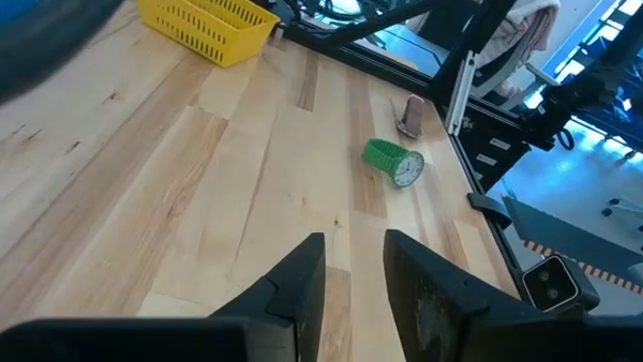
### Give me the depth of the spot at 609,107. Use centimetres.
about 59.6 centimetres

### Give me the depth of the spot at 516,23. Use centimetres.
about 180.7 centimetres

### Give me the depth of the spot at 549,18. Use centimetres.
about 177.9 centimetres

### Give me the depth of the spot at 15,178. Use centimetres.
about 22.4 centimetres

